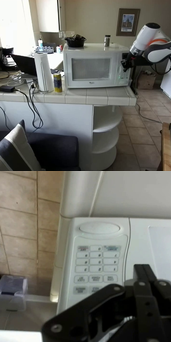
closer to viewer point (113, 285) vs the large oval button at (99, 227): Point (113, 285).
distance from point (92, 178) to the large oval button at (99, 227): 7 cm.
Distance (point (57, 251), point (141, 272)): 28 cm.
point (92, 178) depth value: 27 cm.
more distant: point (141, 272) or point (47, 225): Point (47, 225).
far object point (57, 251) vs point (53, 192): Point (53, 192).
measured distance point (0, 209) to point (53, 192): 48 cm.
